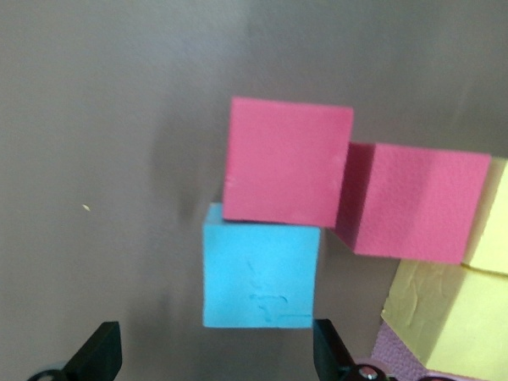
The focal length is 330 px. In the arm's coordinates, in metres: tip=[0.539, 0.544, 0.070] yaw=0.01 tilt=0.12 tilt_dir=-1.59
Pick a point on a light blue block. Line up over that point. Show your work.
Light blue block: at (258, 266)
Where the gripper would land: (217, 323)
Error right in the image ≈ 0.020 m
Error up in the image ≈ 0.030 m
Image right, in the arm's axes = (cos(yaw), sin(yaw)) = (cos(0.01), sin(0.01)) = (1.000, 0.010)
Image up, in the arm's axes = (-sin(yaw), cos(yaw)) = (-0.010, 1.000)
Move = error right × image right + error up × image up = 0.020 × (1.000, 0.010) + 0.030 × (-0.010, 1.000) = (0.020, 0.030) m
New position = tip + move = (0.539, 0.544) + (0.020, 0.030) = (0.559, 0.574) m
Length of the move = √(0.020² + 0.030²) = 0.036 m
Lined up to begin with (within 0.02 m)? 0.036 ≥ 0.02, so no
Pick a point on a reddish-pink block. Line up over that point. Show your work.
Reddish-pink block: at (286, 147)
Where the gripper would land: (217, 323)
Error right in the image ≈ 0.034 m
Error up in the image ≈ 0.086 m
Image right, in the arm's axes = (cos(yaw), sin(yaw)) = (cos(0.01), sin(0.01)) = (1.000, 0.010)
Image up, in the arm's axes = (-sin(yaw), cos(yaw)) = (-0.010, 1.000)
Move = error right × image right + error up × image up = 0.034 × (1.000, 0.010) + 0.086 × (-0.010, 1.000) = (0.033, 0.086) m
New position = tip + move = (0.539, 0.544) + (0.033, 0.086) = (0.572, 0.630) m
Length of the move = √(0.033² + 0.086²) = 0.092 m
Lined up to begin with (within 0.02 m)? 0.092 ≥ 0.02, so no
